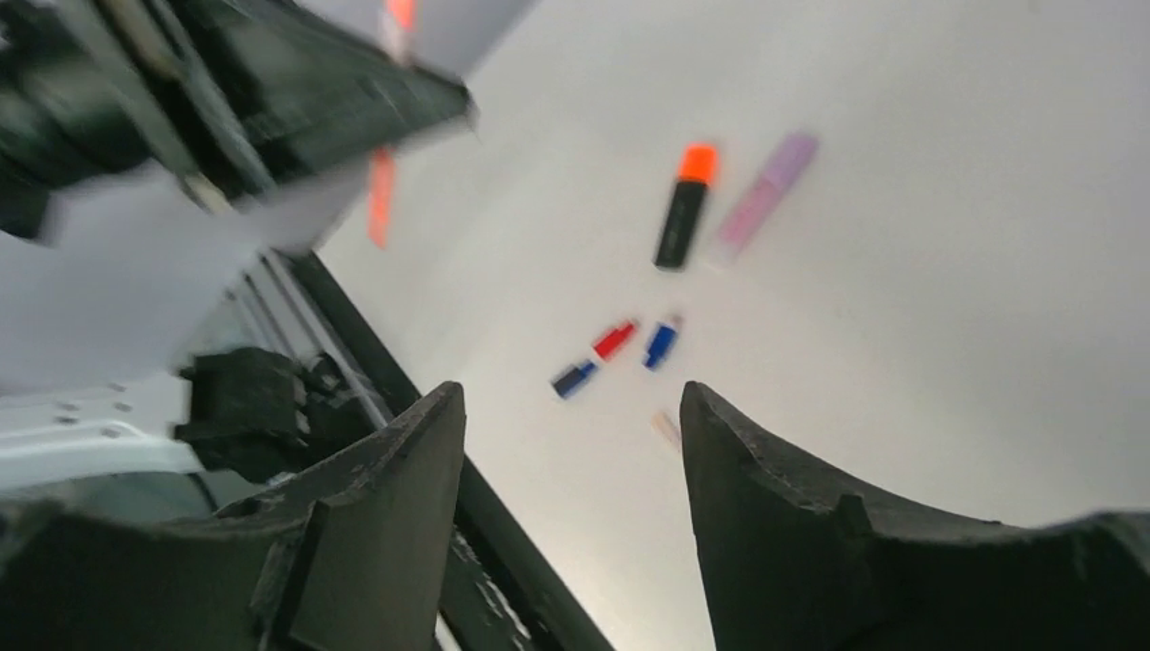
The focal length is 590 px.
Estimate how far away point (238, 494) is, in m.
0.563
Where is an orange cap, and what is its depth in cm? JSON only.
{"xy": [700, 156], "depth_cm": 46.2}
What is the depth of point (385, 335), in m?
0.560
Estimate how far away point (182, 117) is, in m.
0.202
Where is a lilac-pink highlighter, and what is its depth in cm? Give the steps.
Position in the image: (792, 156)
Opposite edges: (715, 259), (809, 135)
Size in pixels = √((809 - 715)² + (259 - 135)²) = 156 px
Physical size ≈ 11.4 cm
Depth = focal length · physical size / size in pixels = 590 · 11.4 / 156 = 43.1 cm
